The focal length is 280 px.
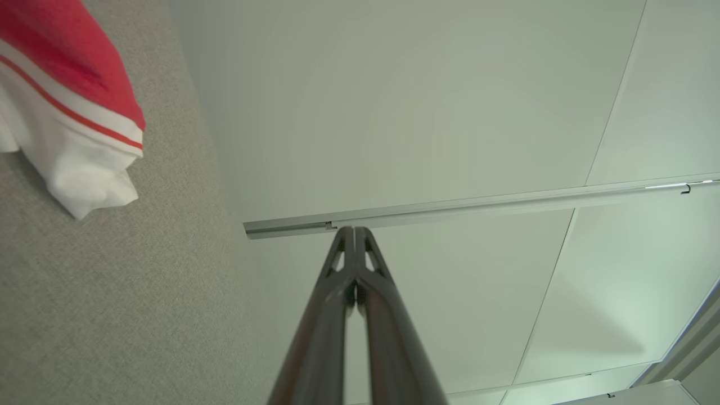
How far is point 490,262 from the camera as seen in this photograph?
73.6cm

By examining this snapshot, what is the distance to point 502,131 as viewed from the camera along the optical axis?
0.561 m

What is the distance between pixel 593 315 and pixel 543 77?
2.652 ft

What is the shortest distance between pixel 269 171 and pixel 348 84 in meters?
0.241

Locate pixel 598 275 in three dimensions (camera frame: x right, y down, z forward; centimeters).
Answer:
(69.6, 23.0, 77.1)

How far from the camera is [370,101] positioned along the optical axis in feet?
1.701

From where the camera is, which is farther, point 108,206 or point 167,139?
point 167,139

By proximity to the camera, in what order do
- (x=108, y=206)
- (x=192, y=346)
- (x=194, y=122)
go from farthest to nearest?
(x=194, y=122)
(x=192, y=346)
(x=108, y=206)

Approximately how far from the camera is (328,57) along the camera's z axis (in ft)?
1.580

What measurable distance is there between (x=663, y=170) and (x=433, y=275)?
601 mm

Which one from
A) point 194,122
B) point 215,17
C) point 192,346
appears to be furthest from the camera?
point 215,17

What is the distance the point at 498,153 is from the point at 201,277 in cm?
57.3

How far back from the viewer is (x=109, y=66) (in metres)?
0.132

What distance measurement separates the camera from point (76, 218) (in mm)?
156

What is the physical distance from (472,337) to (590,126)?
0.695 meters

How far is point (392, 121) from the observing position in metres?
0.539

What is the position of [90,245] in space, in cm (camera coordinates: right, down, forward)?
(-16.1, 3.1, 16.3)

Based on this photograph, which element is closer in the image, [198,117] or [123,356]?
[123,356]

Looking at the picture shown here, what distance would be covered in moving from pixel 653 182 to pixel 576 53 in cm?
40.8

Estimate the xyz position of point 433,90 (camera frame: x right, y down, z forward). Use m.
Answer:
(0.143, -0.194, 0.516)

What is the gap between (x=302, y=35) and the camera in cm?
46.7

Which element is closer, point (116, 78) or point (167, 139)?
point (116, 78)

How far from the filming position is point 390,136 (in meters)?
0.553
